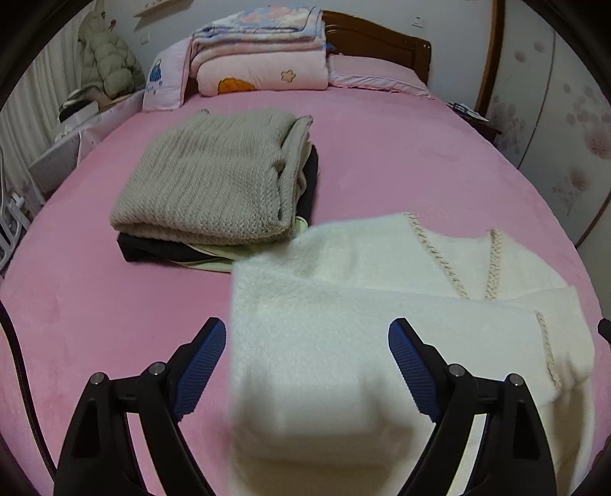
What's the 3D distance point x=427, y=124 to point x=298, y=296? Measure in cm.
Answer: 80.6 centimeters.
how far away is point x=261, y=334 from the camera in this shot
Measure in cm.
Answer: 20.4 centimeters.
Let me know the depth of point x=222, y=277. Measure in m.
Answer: 0.260 meters.
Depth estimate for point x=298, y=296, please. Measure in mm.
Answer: 234 millimeters.
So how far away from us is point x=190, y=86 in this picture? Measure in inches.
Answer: 32.9 inches.
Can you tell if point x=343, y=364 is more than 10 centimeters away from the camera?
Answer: Yes.
